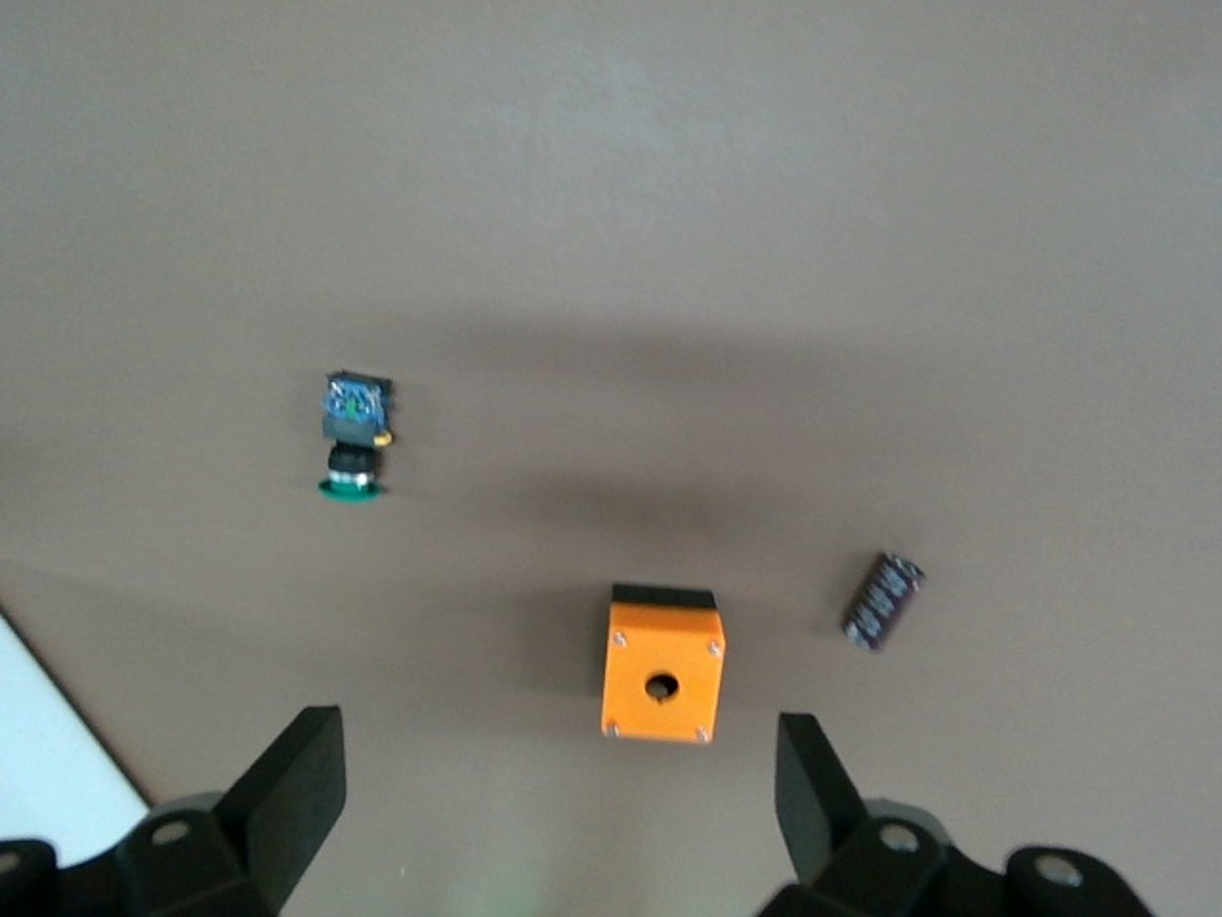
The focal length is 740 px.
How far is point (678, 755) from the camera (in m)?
0.56
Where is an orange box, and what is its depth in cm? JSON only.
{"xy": [663, 635], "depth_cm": 45.8}
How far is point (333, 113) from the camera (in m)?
0.42
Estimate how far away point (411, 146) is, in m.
0.43
